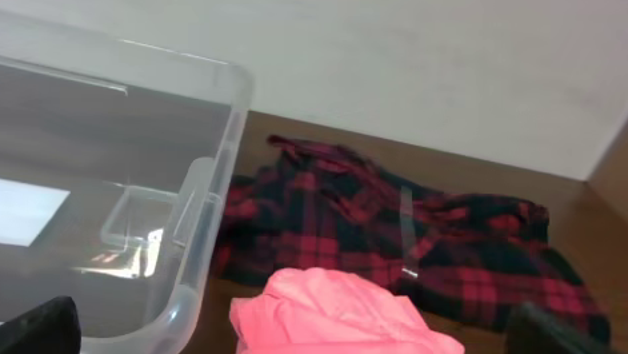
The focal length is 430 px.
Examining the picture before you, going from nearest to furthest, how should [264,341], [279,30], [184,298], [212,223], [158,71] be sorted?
[184,298] < [212,223] < [264,341] < [158,71] < [279,30]

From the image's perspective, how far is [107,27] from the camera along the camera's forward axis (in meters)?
0.54

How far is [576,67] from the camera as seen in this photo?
630 mm

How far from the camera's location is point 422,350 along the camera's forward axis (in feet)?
0.88

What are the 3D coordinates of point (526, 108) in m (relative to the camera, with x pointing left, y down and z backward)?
(-0.312, -0.100, -0.653)

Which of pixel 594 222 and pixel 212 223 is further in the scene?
pixel 594 222

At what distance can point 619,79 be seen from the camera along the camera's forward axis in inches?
25.37

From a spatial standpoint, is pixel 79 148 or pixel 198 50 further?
pixel 198 50

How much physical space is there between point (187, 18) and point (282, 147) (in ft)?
0.77

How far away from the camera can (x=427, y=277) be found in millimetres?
342

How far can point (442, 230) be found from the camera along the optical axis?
1.305 feet

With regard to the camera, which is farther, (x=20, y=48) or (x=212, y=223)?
(x=20, y=48)

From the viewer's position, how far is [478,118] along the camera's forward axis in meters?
0.65

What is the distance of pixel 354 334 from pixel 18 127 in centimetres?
32.2

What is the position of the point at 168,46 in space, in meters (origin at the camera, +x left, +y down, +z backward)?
(0.193, -0.174, -0.563)

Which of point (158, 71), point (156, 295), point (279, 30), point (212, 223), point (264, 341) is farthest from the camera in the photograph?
point (279, 30)

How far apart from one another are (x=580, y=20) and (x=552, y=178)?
0.23 meters

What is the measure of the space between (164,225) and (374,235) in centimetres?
17.5

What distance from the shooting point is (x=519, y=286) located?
14.31 inches

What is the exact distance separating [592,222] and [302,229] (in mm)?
453

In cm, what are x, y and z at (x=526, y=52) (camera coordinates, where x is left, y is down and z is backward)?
(-29.3, -17.2, -61.3)

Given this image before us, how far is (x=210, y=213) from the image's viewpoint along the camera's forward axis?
0.22 metres

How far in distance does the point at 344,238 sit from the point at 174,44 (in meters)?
0.37
